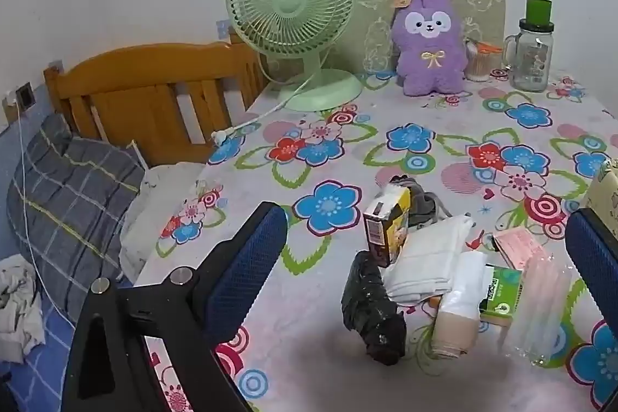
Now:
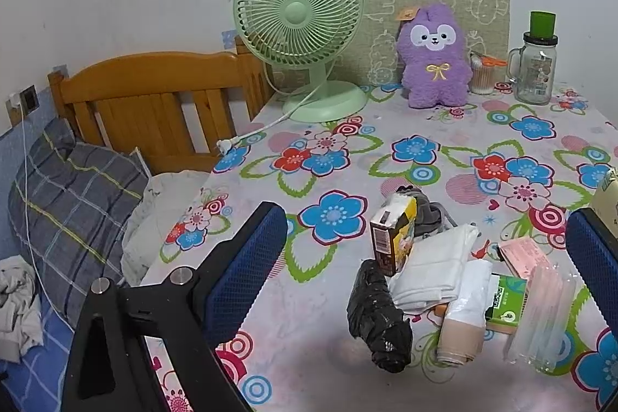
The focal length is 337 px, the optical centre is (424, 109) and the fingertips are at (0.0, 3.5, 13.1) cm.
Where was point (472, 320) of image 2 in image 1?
[466, 312]
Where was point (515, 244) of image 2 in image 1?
[511, 234]
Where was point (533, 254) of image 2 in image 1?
[529, 245]
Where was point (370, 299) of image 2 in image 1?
[364, 292]
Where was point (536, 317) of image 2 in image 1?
[531, 310]
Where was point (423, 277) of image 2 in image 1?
[417, 269]
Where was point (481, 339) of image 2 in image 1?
[476, 331]
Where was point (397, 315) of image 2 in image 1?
[391, 308]
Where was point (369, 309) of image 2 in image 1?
[363, 303]
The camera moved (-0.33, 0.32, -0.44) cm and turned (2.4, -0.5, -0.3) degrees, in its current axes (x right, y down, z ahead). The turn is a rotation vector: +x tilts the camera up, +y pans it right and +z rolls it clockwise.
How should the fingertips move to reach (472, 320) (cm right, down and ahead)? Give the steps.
Match in image 1: (466, 312)
Lens distortion: too large to triangulate
Depth by eye ~ 22.4 cm
Right of the camera ~ 3.7 cm
Down from the camera ~ 16.5 cm
From the fingertips = (right, down, depth) - fingertips = (3.7, 16.5, 22.4) - (0.0, 3.5, 13.1) = (3.7, 13.0, 9.3) cm
Between the fingers? no
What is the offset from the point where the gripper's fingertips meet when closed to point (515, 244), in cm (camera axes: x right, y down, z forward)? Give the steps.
Match in image 1: (511, 234)
Lens distortion: too large to triangulate
Depth by eye ~ 33.2 cm
Right of the camera ~ 9.8 cm
Down from the camera ~ 14.5 cm
From the fingertips = (right, down, depth) - fingertips = (9.8, 14.5, 33.2) - (0.0, 3.5, 13.1) = (9.8, 11.0, 20.1) cm
Between the fingers? no
